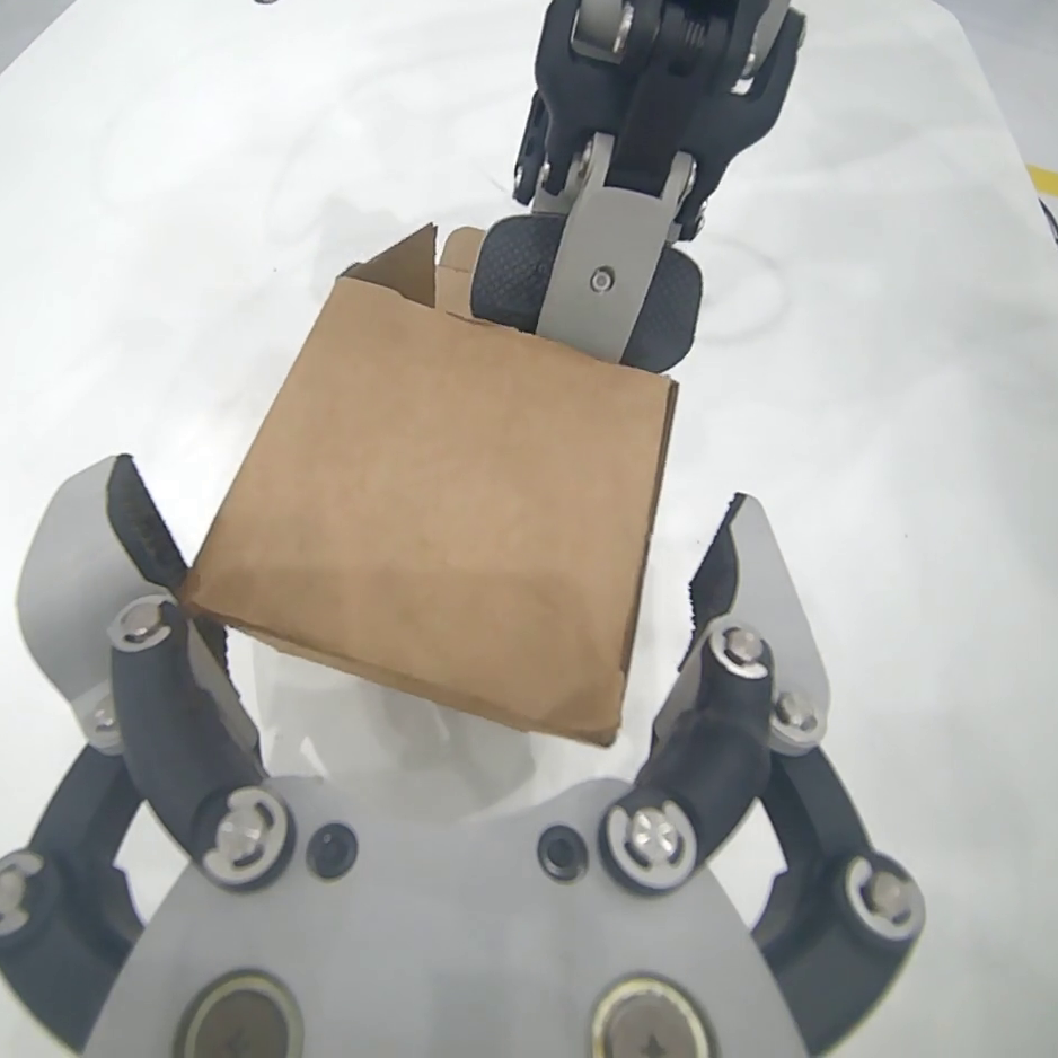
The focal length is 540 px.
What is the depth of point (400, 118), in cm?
27.5
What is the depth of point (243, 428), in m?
0.200
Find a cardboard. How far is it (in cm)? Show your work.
Pixel: (438, 510)
Endpoints: (273, 405), (650, 531)
Apparent size = sqrt((650 - 273)^2 + (531 - 405)^2) = 397 px
Physical size ≈ 8.0 cm
Depth = focal length * physical size / apparent size = 540 * 8.0 / 397 = 10.9 cm
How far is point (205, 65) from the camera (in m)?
0.288
